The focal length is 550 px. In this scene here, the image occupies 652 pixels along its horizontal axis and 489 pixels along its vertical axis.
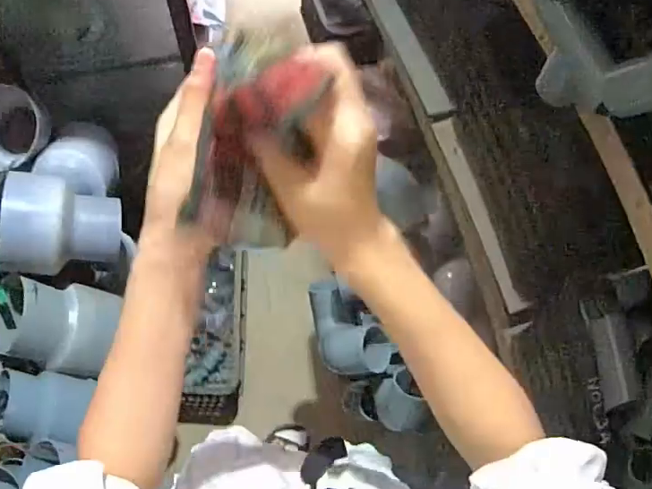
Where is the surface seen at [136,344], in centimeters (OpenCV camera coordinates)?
(-11.3, 6.3, 31.9)

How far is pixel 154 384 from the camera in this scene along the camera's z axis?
13.02 inches

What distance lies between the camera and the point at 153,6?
0.752m

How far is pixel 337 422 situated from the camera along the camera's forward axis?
124.1cm

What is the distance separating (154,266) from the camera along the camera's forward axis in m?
0.306

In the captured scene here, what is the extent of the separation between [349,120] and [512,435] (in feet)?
0.736

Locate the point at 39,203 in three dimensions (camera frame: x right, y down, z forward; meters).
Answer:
(-0.370, -0.048, 0.647)

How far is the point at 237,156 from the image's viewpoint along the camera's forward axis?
288mm

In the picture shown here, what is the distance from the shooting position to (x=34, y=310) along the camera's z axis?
2.219ft

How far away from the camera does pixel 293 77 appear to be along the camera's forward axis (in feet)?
0.836

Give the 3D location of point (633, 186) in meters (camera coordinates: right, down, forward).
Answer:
(0.222, -0.034, 0.349)

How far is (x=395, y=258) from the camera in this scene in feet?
1.085

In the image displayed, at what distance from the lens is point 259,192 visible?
293 millimetres
